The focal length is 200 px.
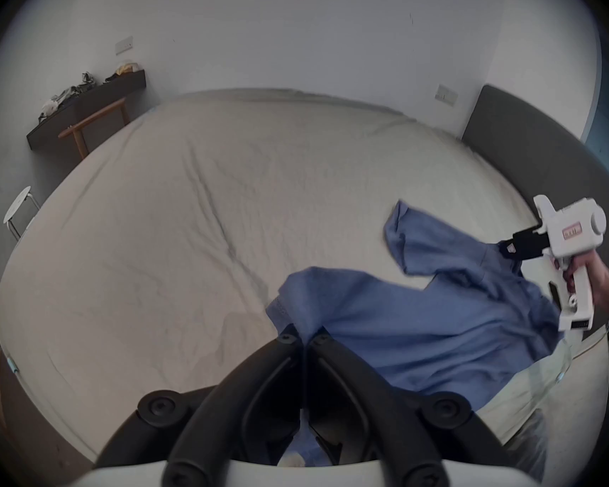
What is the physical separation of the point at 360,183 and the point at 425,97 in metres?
1.174

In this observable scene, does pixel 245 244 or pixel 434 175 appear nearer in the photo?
pixel 245 244

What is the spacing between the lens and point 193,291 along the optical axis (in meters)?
0.211

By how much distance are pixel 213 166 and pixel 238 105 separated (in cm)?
52.8

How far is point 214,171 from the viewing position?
1.178 feet

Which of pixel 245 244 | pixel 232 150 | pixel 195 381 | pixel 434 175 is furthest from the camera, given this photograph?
pixel 434 175

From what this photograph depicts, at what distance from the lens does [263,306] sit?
21.5 cm

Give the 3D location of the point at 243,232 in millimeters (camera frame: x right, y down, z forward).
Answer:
(-86, -15, 275)

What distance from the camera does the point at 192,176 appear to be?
34.2cm

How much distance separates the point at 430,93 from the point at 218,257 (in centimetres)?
149.1

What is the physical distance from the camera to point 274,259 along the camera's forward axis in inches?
10.07

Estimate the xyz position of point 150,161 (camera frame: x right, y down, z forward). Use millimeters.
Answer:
(-371, -193, 367)

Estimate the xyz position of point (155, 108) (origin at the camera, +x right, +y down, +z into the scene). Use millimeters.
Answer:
(-794, -711, 711)

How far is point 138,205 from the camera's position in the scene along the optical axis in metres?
0.279

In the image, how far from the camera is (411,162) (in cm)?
52.1

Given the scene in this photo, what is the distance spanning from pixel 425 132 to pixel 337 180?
86.1 centimetres

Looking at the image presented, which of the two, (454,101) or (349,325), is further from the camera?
(454,101)

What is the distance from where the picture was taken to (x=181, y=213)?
11.04 inches

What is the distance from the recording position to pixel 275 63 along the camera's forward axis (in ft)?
2.724

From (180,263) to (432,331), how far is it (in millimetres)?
332

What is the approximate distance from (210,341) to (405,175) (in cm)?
53.1

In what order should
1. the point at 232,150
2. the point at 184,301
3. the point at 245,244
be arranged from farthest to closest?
1. the point at 232,150
2. the point at 245,244
3. the point at 184,301
